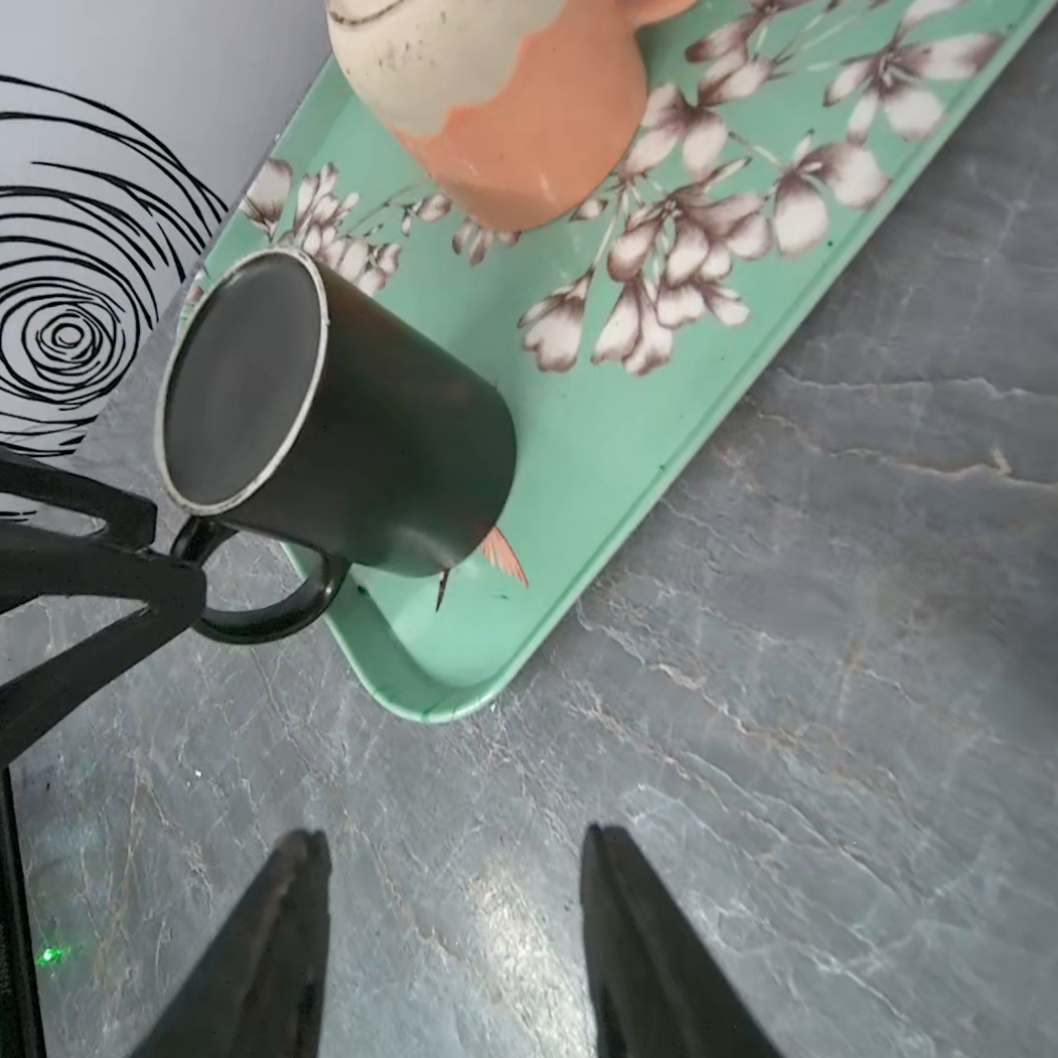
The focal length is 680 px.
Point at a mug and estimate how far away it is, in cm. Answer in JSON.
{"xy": [345, 441], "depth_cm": 18.6}
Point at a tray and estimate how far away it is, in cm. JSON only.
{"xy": [606, 463], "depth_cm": 22.6}
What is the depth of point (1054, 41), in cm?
18.5
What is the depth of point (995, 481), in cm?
16.7
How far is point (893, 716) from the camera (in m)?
0.17
